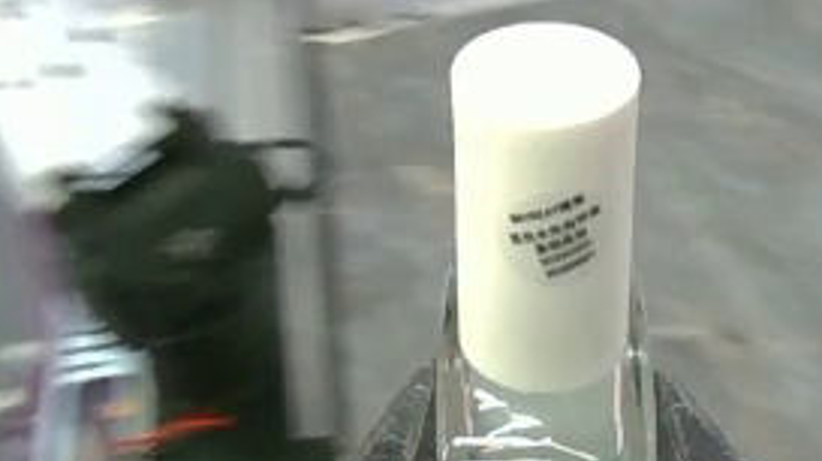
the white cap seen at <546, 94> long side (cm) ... 3
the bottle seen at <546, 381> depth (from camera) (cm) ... 11
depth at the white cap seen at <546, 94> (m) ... 0.09
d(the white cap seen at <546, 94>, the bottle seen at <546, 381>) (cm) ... 3
